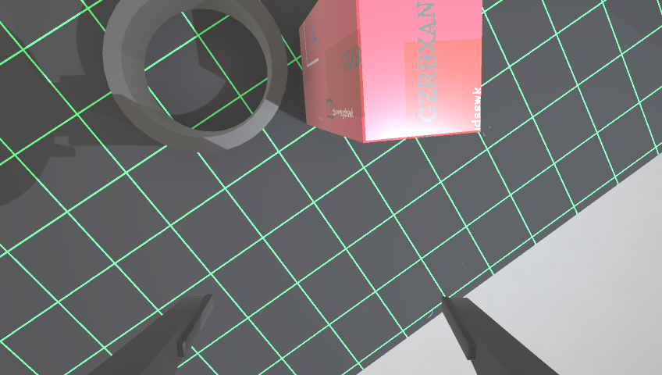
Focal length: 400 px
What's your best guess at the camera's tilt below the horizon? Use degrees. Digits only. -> 73
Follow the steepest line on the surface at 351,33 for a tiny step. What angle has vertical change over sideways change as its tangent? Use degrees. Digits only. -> 90
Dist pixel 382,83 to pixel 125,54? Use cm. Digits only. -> 15
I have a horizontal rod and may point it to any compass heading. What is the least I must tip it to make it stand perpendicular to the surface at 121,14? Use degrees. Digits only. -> 90
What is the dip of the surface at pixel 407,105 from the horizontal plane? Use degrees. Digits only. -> 0
